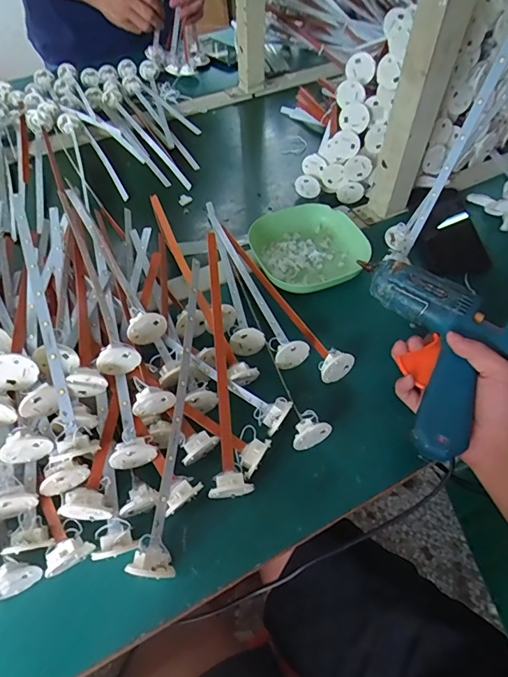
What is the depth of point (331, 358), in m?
0.492
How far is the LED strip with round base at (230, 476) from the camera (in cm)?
43.0
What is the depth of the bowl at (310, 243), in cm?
54.2
